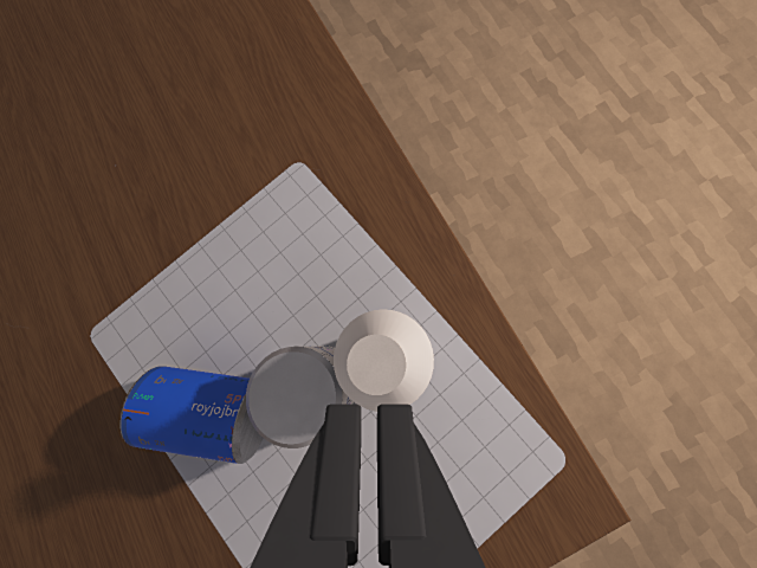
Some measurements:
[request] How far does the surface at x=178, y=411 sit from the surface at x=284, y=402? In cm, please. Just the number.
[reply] 11.2
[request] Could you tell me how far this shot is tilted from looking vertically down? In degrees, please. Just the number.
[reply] 10
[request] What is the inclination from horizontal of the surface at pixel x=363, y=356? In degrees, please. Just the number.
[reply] 0
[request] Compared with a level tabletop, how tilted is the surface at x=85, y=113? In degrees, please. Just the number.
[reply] 0
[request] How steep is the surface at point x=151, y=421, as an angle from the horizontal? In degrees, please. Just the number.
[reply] 7
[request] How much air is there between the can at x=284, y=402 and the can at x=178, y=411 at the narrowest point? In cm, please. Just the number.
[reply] 1.4
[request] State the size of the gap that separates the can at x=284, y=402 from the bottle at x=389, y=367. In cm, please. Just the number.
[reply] 0.4
